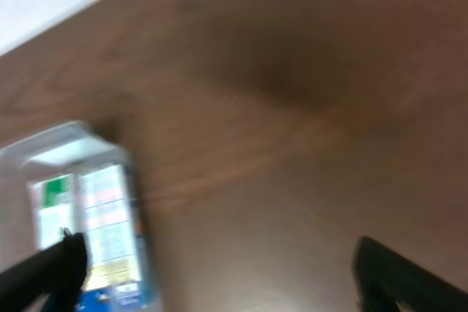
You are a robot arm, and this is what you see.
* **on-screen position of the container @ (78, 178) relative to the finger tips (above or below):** above
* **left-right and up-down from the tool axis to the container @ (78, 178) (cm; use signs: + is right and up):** [-17.7, -9.9]
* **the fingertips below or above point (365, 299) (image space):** above
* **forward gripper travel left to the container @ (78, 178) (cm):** 22.7
